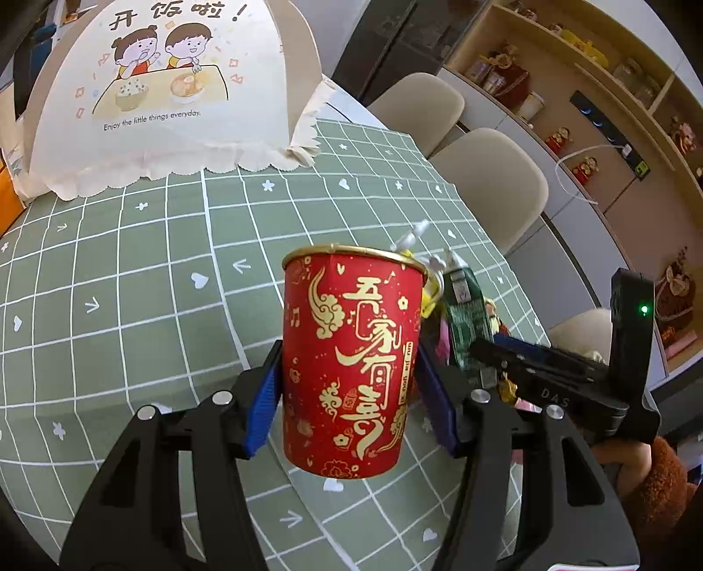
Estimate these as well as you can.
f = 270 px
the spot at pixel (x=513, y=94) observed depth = 907 millimeters
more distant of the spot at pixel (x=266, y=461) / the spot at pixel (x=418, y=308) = the spot at pixel (x=266, y=461)
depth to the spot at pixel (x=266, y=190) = 271 millimeters
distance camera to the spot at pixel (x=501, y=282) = 372 millimeters
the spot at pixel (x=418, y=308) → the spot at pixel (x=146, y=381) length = 179 millimeters
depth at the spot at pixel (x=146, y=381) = 136 millimeters
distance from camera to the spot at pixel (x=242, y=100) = 247 millimeters
